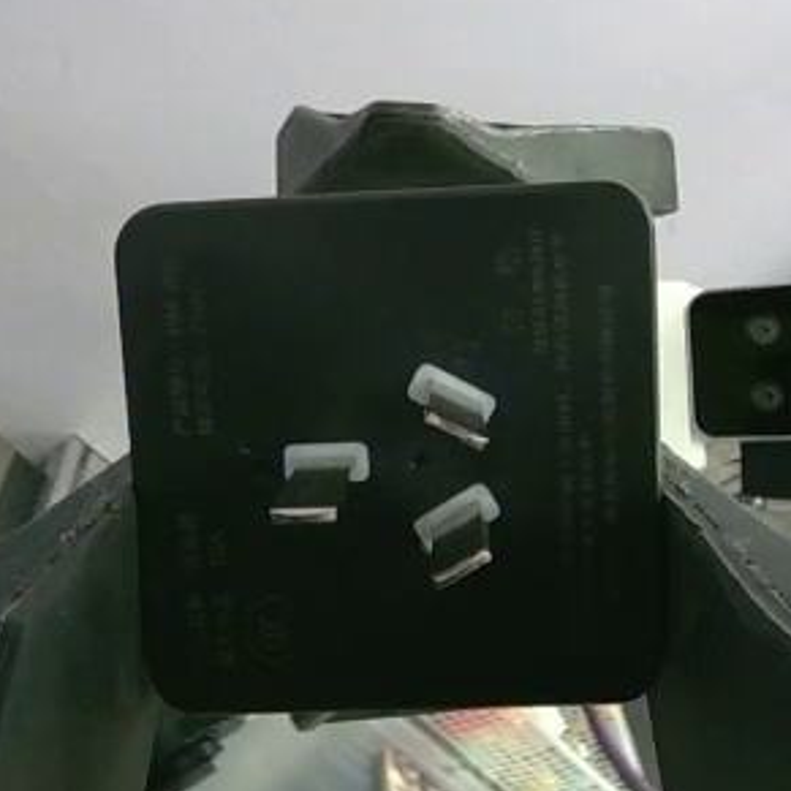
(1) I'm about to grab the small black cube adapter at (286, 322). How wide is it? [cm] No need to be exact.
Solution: approx. 6 cm
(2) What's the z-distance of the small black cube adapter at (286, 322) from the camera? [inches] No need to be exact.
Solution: approx. 5 in
